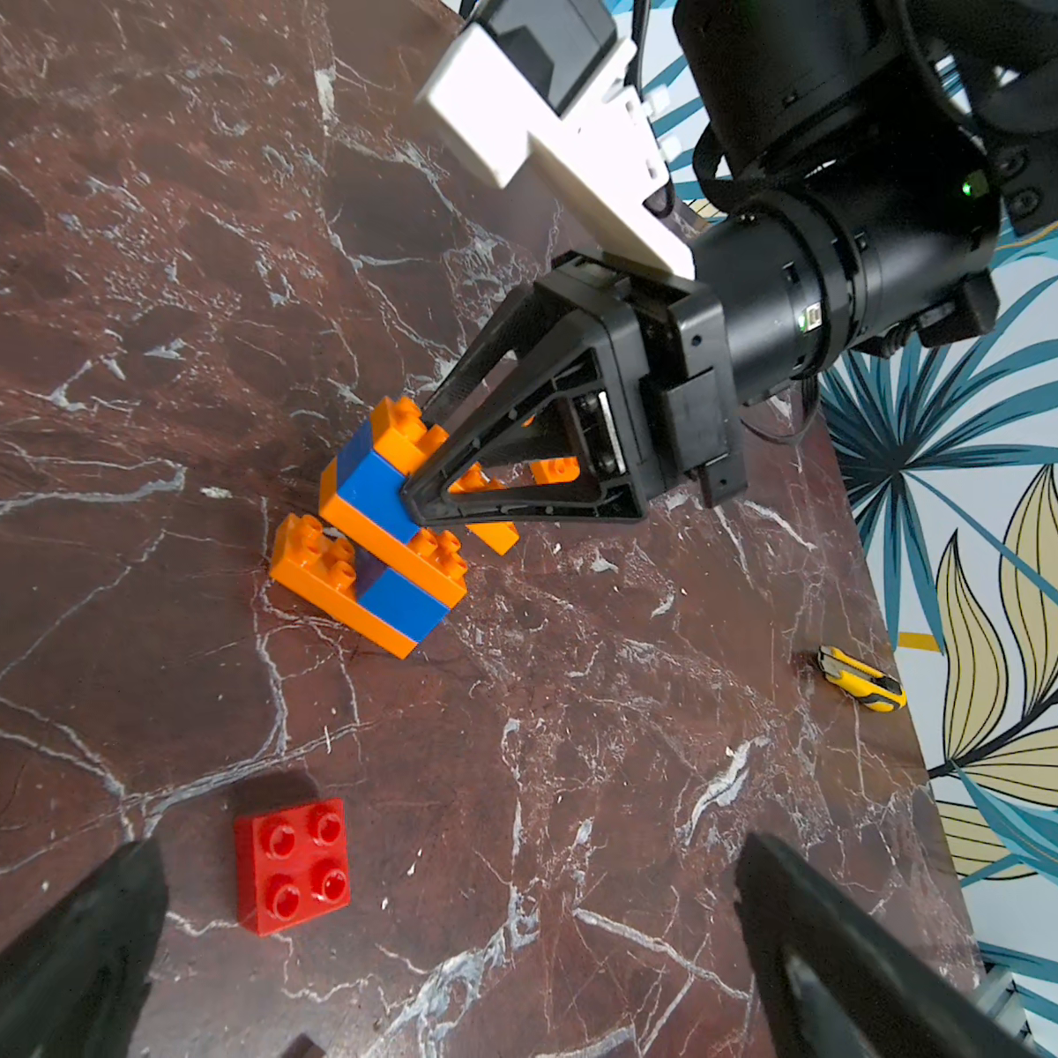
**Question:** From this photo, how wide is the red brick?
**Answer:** 3.5 cm

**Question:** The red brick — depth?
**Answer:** 19.1 cm

